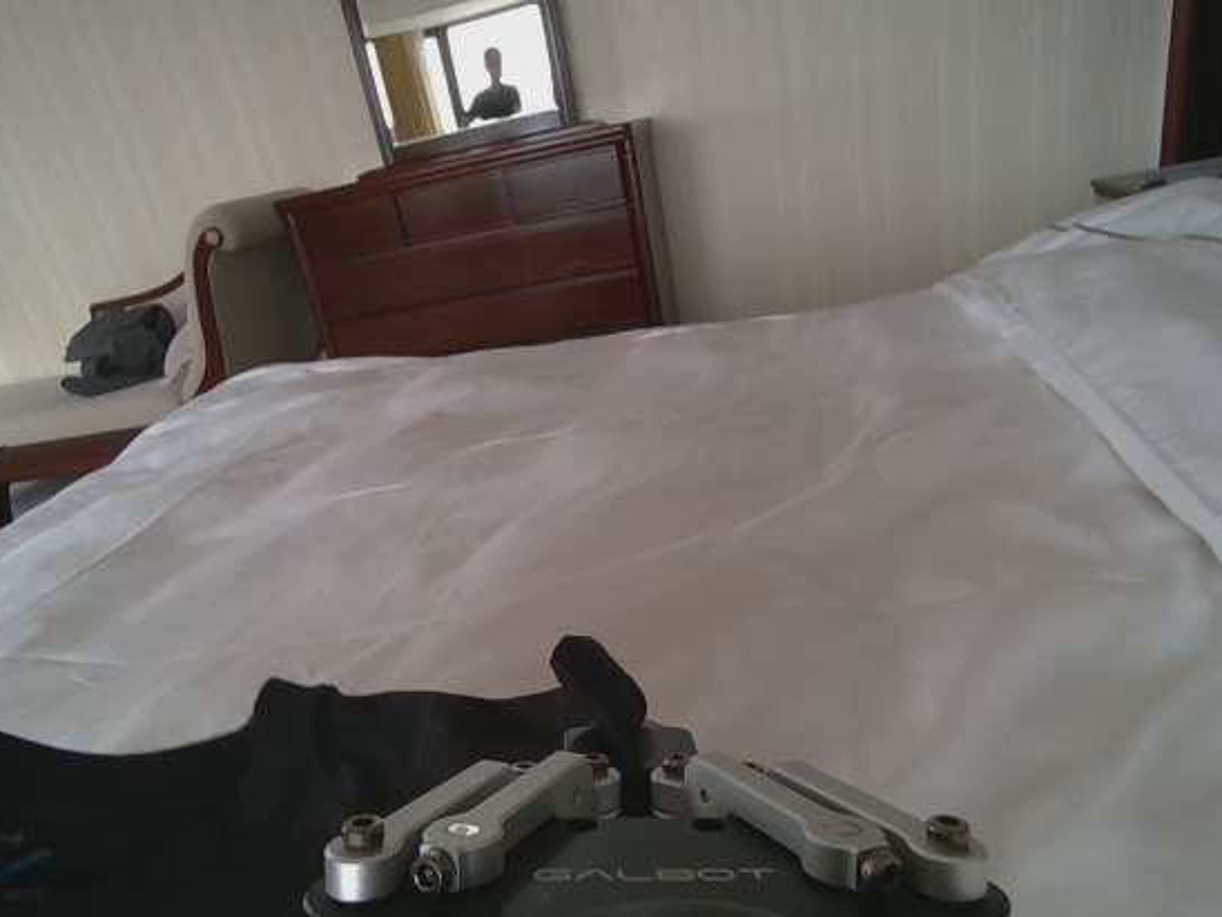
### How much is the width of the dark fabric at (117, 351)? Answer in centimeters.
around 37.3 centimeters

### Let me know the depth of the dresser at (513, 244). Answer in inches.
around 105.9 inches

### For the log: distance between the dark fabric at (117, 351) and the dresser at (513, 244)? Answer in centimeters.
around 147.0 centimeters

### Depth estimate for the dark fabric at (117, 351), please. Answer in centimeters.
around 302.2 centimeters

